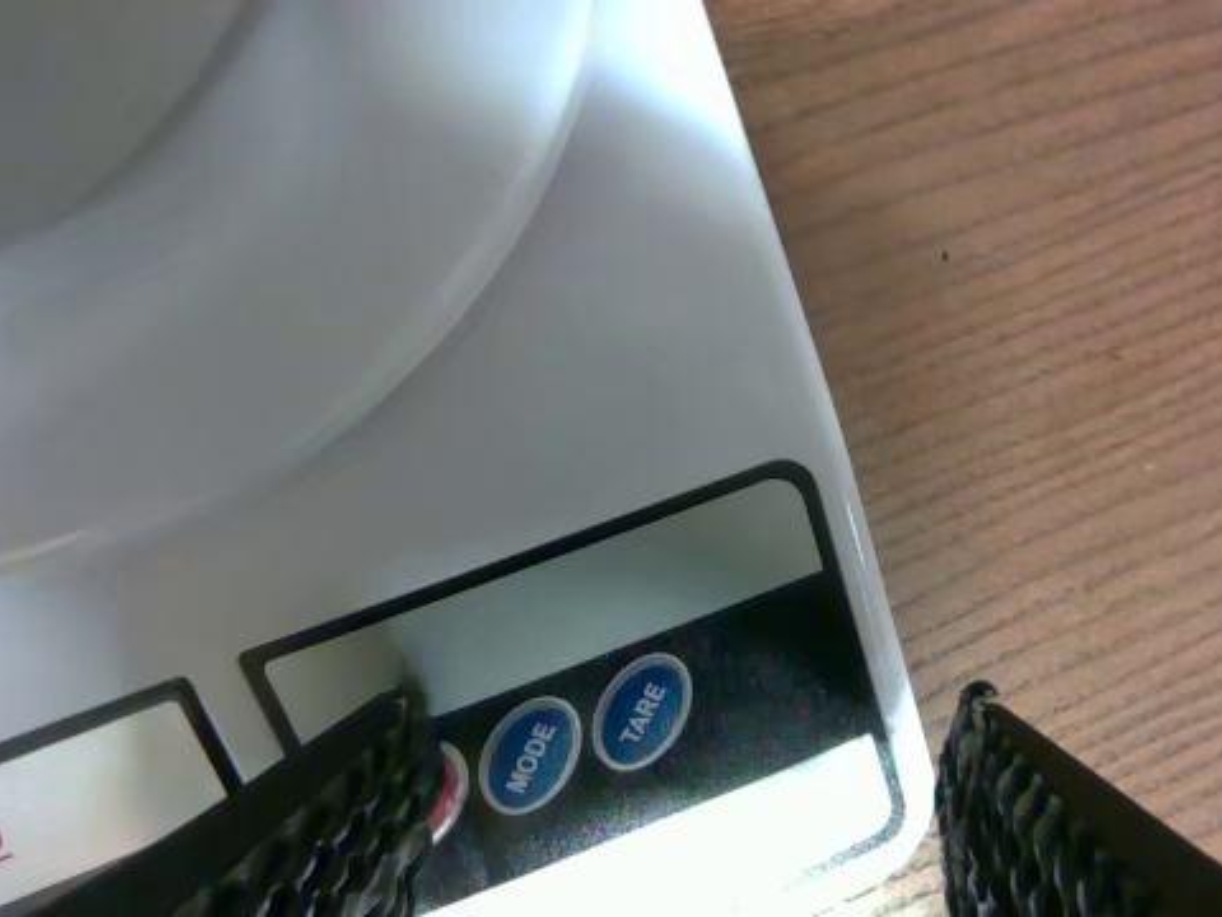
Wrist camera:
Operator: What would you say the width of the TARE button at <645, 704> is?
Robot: 1.5 centimeters
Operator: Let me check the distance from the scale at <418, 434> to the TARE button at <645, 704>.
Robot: 4.1 centimeters
